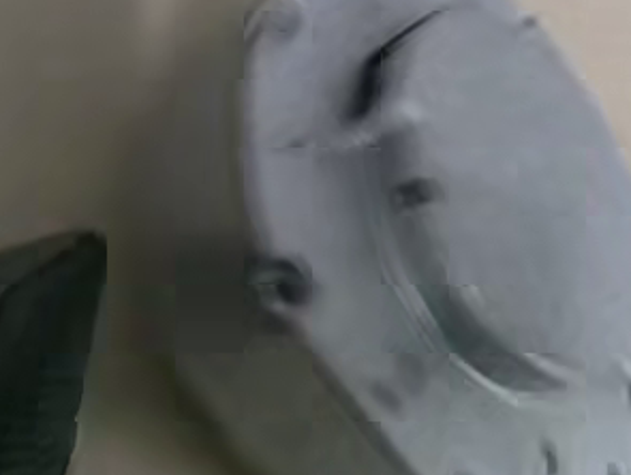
**What's the range from the camera to the surface at (349, 212)? Answer in centimetres. Digits only.**
10.0

**What's the range from the camera to the surface at (50, 454)? Answer in centimetres. Digits only.**
8.4

**What's the range from the camera to the surface at (379, 103)? Answer in centimetres. Digits only.**
10.6

